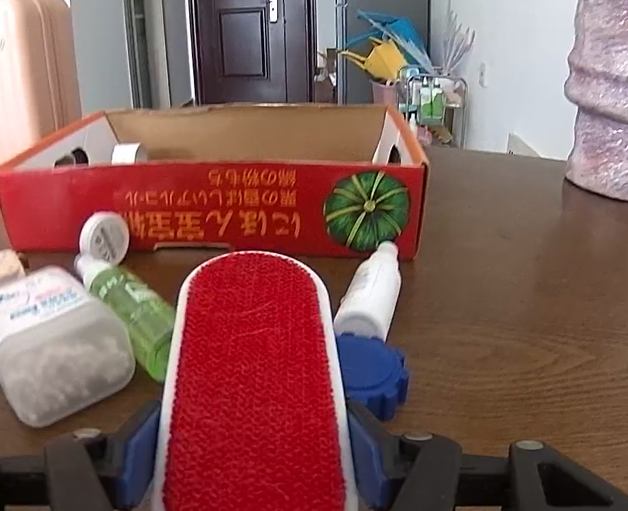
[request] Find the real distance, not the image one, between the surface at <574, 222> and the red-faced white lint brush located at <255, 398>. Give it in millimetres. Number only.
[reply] 430
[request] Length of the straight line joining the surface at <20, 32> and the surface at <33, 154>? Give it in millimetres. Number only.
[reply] 220
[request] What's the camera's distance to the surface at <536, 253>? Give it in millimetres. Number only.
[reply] 388
